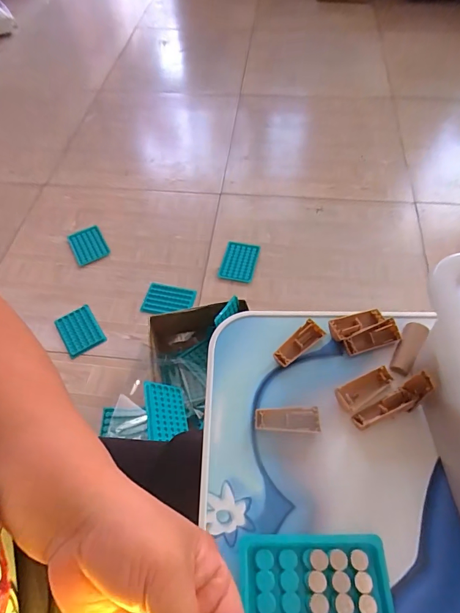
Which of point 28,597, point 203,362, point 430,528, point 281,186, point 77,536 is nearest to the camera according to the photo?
point 77,536

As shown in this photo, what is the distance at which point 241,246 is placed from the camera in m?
1.113

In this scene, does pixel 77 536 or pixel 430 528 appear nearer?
pixel 77 536

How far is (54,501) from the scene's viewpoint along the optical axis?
0.678ft

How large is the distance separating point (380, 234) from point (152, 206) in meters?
0.712

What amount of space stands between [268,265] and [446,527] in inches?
34.83

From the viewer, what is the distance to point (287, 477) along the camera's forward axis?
283 mm

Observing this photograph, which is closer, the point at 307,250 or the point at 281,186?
the point at 307,250

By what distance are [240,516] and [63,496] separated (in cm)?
12.5

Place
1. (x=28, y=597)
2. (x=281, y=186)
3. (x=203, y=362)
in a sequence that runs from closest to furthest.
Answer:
(x=28, y=597) < (x=203, y=362) < (x=281, y=186)

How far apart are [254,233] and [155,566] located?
3.325 ft

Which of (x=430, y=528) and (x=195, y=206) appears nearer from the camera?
(x=430, y=528)

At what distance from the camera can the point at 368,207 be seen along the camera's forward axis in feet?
4.020

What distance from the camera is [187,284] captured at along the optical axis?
1043mm

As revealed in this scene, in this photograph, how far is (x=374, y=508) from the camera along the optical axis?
27.3 cm

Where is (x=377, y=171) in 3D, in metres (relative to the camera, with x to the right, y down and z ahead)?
(0.538, -0.494, 1.385)

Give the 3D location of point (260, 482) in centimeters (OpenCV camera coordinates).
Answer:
(2.3, 13.1, 28.1)

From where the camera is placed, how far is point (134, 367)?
0.907 metres

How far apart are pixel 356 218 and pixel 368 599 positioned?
112.4 cm

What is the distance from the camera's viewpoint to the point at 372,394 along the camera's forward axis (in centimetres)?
31.1

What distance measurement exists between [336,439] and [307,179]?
1297 mm

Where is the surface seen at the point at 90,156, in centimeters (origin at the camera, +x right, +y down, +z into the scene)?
(-52.4, -56.0, 141.8)

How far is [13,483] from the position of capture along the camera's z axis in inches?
8.48
